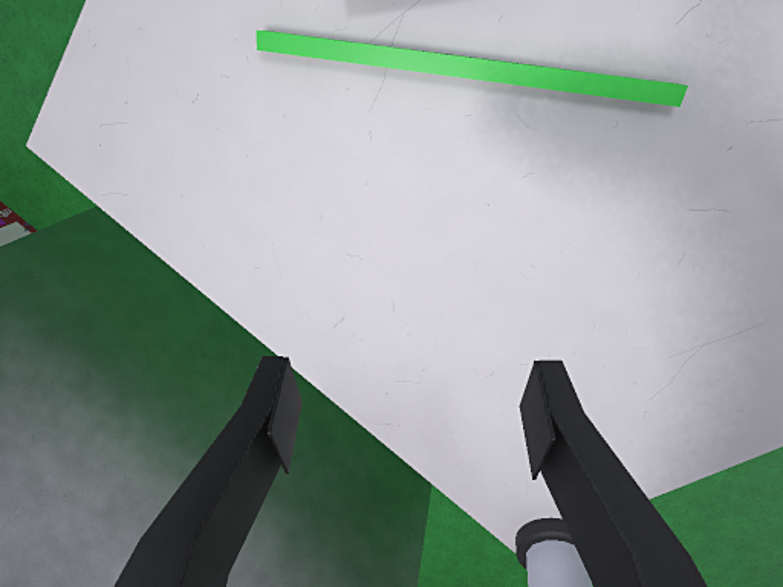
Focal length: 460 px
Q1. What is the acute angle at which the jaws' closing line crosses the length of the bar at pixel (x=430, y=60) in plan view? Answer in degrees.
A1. about 7 deg

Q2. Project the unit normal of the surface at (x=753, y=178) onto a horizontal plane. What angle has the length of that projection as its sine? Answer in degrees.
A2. about 0 deg

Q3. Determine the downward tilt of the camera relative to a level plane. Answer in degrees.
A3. about 59 deg

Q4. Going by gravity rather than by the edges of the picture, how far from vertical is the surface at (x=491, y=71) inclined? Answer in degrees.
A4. about 90 deg

